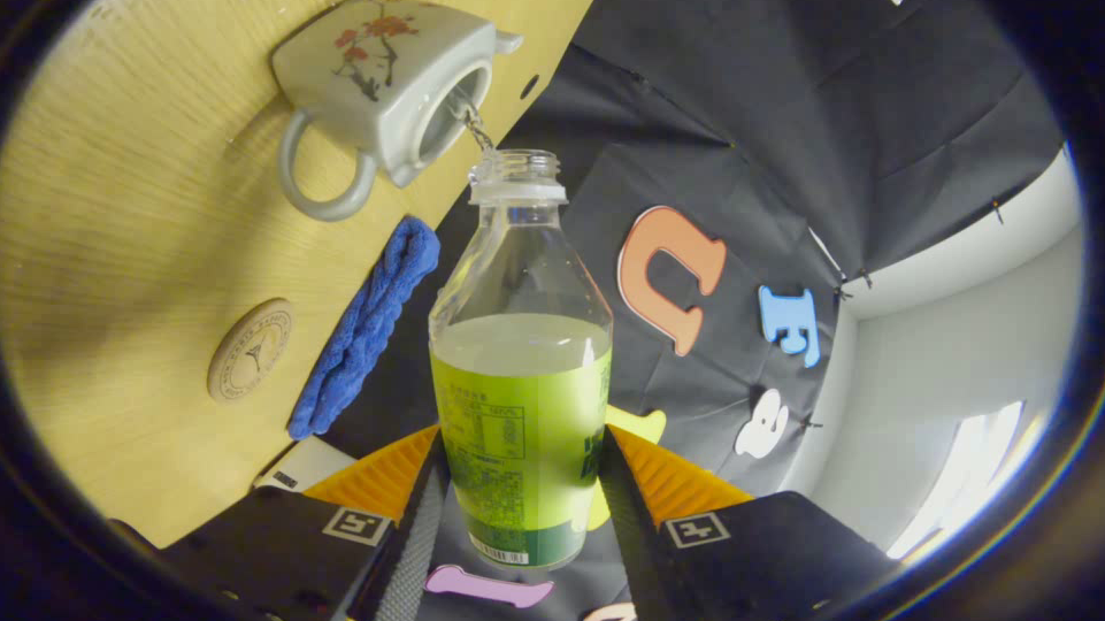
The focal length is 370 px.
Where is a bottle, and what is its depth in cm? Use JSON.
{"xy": [521, 314], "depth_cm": 10.6}
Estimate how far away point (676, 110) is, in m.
0.997
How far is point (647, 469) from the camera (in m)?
0.097
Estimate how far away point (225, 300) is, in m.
0.181
